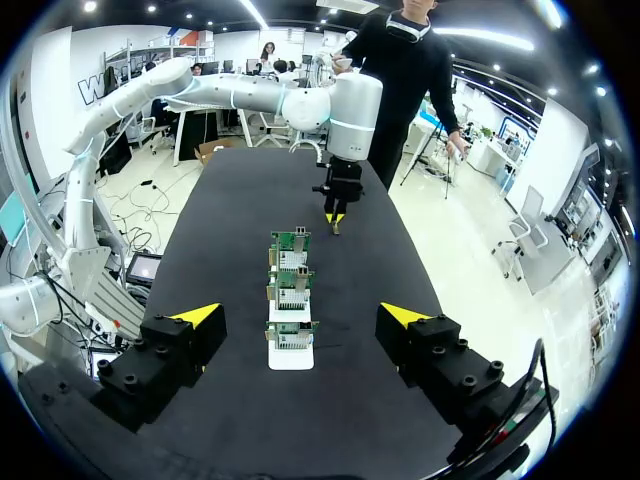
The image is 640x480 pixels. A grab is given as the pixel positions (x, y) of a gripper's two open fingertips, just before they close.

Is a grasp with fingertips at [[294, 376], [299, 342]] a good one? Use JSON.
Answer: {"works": false, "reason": "misses"}

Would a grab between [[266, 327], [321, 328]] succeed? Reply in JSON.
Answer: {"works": true}

